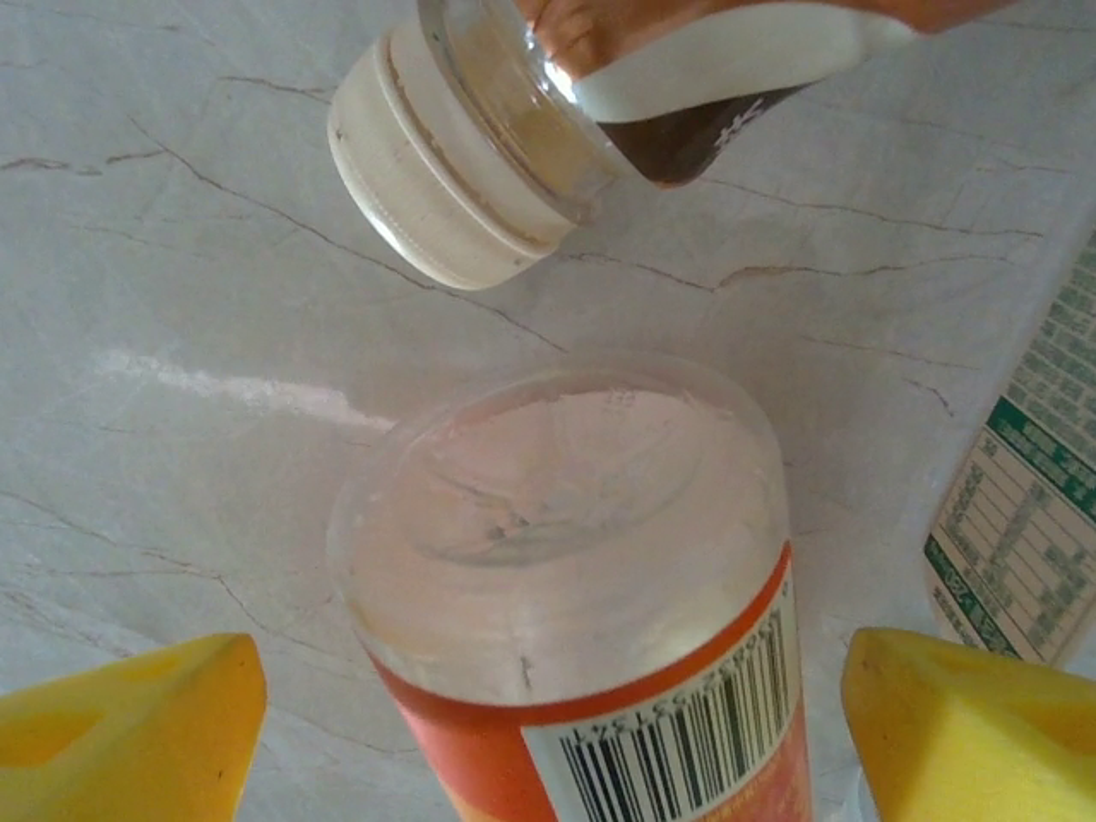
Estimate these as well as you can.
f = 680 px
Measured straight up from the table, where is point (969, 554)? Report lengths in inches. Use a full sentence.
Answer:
Relative to the table, the height of point (969, 554) is 1.1 inches.
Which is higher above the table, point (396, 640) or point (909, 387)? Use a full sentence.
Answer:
The one that's higher is point (396, 640).
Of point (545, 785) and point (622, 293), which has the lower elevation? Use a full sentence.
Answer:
Of point (545, 785) and point (622, 293), point (622, 293) is lower.
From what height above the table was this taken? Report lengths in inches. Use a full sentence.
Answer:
The camera is 4.2 inches above the table.
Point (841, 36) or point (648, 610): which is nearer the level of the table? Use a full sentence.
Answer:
The one that's lower is point (841, 36).
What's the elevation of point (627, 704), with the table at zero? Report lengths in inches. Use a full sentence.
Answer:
Relative to the table, the height of point (627, 704) is 2.4 inches.
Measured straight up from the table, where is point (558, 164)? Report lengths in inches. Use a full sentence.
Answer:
Point (558, 164) is 1.2 inches above the table.
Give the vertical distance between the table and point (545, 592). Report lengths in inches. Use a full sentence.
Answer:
Point (545, 592) is 2.1 inches above the table.
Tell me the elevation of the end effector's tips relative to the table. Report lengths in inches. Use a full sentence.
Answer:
The tool tip's height over the table is 1.6 inches.
